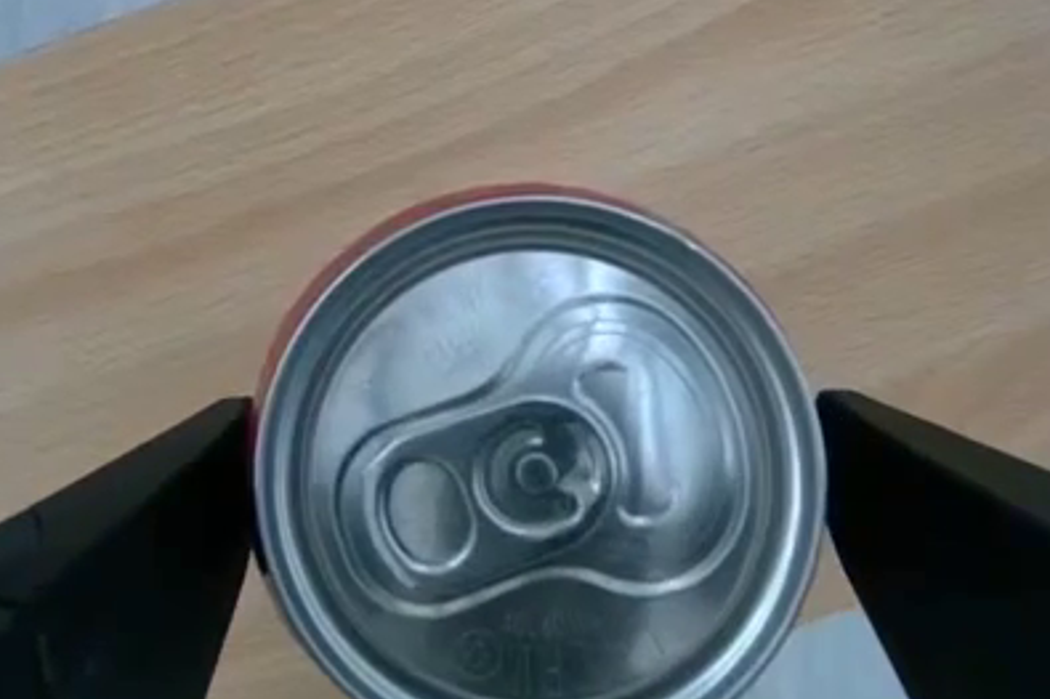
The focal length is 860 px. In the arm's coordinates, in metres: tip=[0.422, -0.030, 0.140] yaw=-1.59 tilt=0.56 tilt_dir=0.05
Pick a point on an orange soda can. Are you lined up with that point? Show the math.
Orange soda can: at (535, 477)
Spot straight below the gripper: (540, 450)
Offset right in the picture ≈ -0.001 m
Offset up in the picture ≈ -0.004 m
Picture right, in the arm's axes = (cos(yaw), sin(yaw)) = (cos(-1.59), sin(-1.59)) = (-0.019, -1.000)
Picture up, in the arm's axes = (-sin(yaw), cos(yaw)) = (1.000, -0.019)
Move = offset right × picture right + offset up × picture up = -0.001 × (-0.019, -1.000) + (-0.004) × (1.000, -0.019) = (-0.004, 0.001) m
Target = tip + move = (0.422, -0.030) + (-0.004, 0.001) = (0.418, -0.029) m
Length of the move = √((-0.004)² + 0.001²) = 0.004 m
Lined up (within 0.02 m)? 0.004 < 0.02, so yes
